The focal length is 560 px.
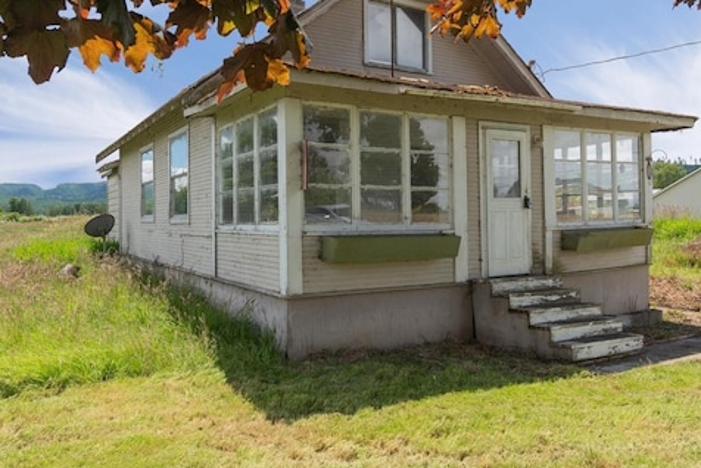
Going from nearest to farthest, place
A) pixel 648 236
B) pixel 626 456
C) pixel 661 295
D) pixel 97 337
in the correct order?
pixel 626 456 < pixel 97 337 < pixel 648 236 < pixel 661 295

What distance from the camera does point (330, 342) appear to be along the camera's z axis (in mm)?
6601

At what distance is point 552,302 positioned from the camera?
738cm

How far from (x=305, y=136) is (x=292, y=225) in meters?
1.09

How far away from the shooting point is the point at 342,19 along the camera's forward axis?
8.15 m

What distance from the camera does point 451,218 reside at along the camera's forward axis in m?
7.46

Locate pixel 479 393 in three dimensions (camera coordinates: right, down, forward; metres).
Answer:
(1.17, 1.46, 5.21)

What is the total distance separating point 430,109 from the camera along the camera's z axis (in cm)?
729

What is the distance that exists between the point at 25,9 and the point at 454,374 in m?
5.23

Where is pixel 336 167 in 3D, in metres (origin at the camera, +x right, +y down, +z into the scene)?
(-0.17, -0.81, 6.69)

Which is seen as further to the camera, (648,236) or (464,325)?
(648,236)

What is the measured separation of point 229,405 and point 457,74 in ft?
21.5

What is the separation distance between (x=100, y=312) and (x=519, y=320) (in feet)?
17.4

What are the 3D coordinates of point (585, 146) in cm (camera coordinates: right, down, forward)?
(364, -137, 876)

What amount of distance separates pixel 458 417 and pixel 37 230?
111ft

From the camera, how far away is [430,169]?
7359mm

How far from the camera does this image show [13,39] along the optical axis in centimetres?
139

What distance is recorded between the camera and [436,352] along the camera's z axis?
22.5 ft

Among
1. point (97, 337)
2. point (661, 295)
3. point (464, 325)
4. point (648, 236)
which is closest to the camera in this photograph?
point (97, 337)

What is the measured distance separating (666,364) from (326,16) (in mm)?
6207

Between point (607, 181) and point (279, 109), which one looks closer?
point (279, 109)

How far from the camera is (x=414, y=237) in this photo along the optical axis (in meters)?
6.75

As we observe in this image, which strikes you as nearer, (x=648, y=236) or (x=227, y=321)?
(x=227, y=321)
